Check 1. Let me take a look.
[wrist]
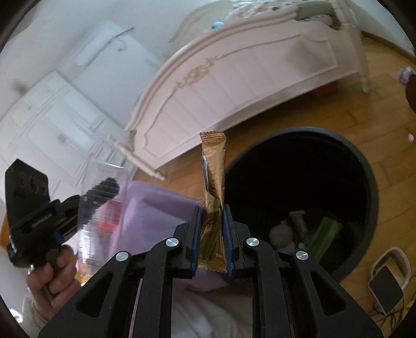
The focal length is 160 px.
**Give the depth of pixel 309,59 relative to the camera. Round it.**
Approximately 23 inches.

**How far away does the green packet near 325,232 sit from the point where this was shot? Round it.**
Approximately 12 inches.

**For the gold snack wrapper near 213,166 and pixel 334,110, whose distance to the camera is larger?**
Pixel 334,110.

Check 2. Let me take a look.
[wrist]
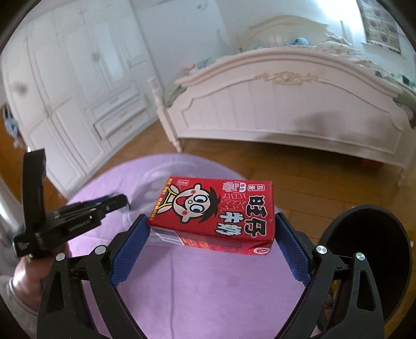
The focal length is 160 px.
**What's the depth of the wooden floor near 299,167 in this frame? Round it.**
Approximately 37 inches.

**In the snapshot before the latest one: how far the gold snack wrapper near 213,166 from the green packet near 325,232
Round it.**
Approximately 15 inches.

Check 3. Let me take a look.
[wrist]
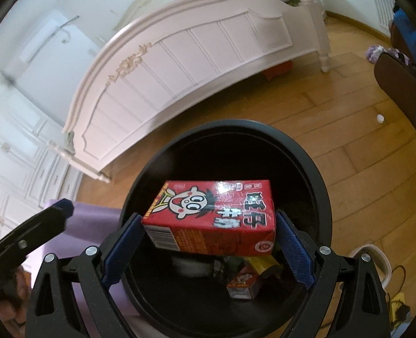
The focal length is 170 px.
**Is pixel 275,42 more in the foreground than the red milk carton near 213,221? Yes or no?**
No.

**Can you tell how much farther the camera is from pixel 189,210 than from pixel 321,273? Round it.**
Approximately 2 inches.

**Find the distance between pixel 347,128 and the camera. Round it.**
Approximately 21 inches.

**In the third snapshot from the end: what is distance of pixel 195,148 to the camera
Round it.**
Approximately 61 inches.

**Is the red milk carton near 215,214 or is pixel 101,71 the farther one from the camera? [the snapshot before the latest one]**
Pixel 101,71.

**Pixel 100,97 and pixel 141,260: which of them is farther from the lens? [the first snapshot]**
Pixel 100,97.

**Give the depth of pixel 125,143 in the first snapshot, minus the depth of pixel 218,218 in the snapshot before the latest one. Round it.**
47 inches.

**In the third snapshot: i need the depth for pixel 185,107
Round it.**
Approximately 36 inches.

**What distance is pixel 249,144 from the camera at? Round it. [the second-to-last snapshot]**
Approximately 50 inches.

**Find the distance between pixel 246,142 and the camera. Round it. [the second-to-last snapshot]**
Approximately 51 inches.

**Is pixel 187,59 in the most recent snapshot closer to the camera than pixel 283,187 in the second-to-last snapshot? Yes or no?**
Yes.

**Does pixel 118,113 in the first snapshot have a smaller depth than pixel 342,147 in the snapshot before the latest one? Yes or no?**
No.

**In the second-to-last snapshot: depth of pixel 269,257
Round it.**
Approximately 5 inches.

